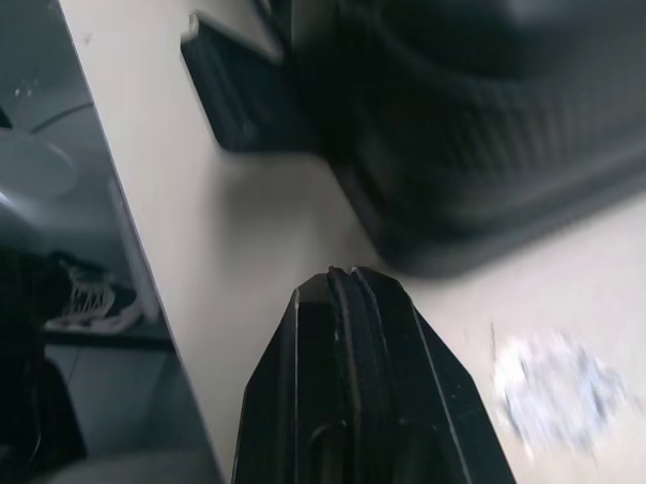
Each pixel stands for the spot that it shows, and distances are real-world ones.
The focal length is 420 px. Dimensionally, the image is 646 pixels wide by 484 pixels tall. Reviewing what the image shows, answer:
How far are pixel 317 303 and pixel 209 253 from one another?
0.186 ft

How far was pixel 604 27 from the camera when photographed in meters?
0.065

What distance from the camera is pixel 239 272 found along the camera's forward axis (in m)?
0.114

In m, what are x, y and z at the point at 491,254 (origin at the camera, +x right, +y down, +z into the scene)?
(0.039, 0.003, 0.097)

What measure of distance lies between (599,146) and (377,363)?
70 millimetres

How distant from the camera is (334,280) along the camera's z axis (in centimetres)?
7.7

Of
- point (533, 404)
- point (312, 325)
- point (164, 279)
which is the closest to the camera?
point (312, 325)

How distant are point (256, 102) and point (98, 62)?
4.26 inches

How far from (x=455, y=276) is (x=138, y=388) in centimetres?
79.2

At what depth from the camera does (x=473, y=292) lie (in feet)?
0.324

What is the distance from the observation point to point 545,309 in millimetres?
95

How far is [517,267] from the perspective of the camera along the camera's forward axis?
0.100 m

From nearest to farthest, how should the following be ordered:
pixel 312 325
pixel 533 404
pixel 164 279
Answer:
pixel 312 325
pixel 533 404
pixel 164 279

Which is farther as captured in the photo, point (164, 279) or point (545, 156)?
point (164, 279)

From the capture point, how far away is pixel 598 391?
8.7cm

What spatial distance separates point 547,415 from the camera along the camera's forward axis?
0.286 ft

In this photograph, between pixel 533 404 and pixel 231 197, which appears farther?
pixel 231 197

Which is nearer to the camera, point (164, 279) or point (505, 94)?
point (505, 94)

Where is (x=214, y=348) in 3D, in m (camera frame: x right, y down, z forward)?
(-0.028, 0.027, 0.107)

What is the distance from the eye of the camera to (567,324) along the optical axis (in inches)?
3.67

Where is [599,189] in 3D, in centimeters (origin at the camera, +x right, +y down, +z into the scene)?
(6.1, -1.1, 9.2)

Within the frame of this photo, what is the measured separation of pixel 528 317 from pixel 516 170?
0.112 ft
